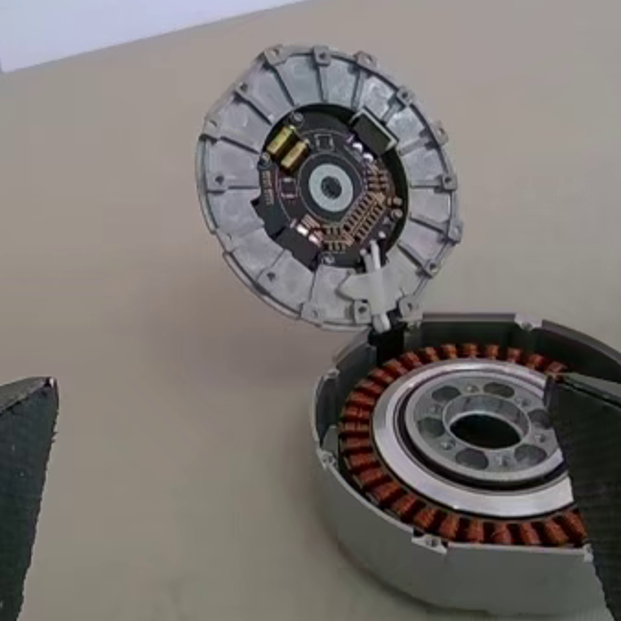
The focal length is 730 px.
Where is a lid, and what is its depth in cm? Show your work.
Position in the image: (324, 175)
Edges: (223, 97), (430, 276)
Size in the image = sqrt((430 - 223)^2 + (276 - 97)^2) = 274 px
True size: about 8.4 cm
Distance = focal length * true size / size in the image = 730 * 8.4 / 274 = 22.4 cm
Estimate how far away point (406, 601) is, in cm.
17.8
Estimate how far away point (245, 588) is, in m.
0.185
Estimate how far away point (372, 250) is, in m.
0.224
